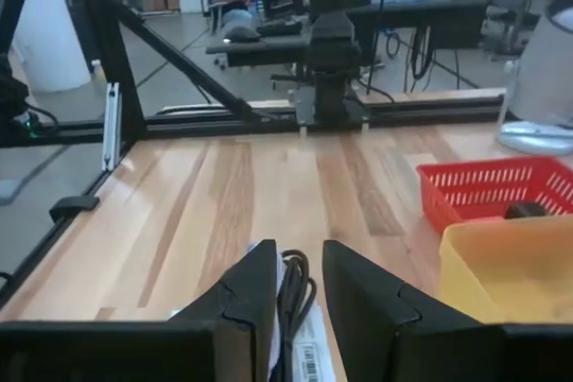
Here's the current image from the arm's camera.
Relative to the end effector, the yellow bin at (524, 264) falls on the right.
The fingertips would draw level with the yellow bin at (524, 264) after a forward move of 17 centimeters.
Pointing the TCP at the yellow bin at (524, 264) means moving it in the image down.
